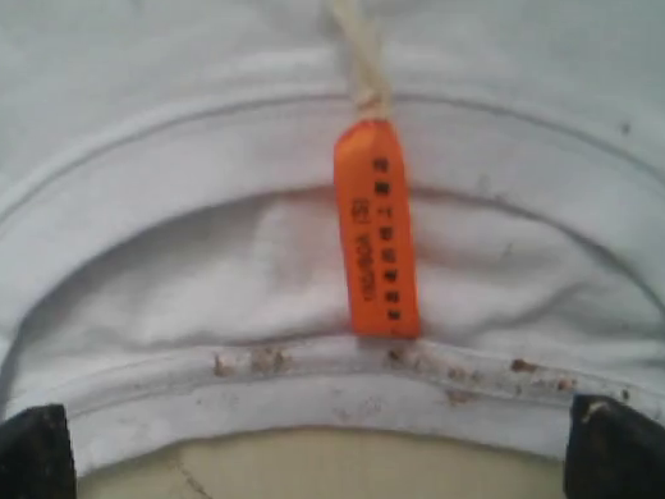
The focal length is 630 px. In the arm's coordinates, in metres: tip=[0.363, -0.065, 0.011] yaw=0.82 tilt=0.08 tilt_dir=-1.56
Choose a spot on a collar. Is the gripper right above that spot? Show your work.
Collar: at (288, 371)
Where the gripper would land: (324, 376)
Gap right in the image ≈ -0.008 m
Gap up in the image ≈ 0.001 m
Image right, in the arm's axes = (cos(yaw), sin(yaw)) = (cos(0.82), sin(0.82)) = (0.682, 0.731)
Image up, in the arm's axes = (-sin(yaw), cos(yaw)) = (-0.731, 0.682)
Move = gap right × image right + gap up × image up = -0.008 × (0.682, 0.731) + 0.001 × (-0.731, 0.682) = (-0.006, -0.005) m
Goal = tip + move = (0.363, -0.065) + (-0.006, -0.005) = (0.357, -0.070) m
Length of the move = √((-0.006)² + (-0.005)²) = 0.008 m
Lined up (within 0.02 m)? 0.008 < 0.02, so yes
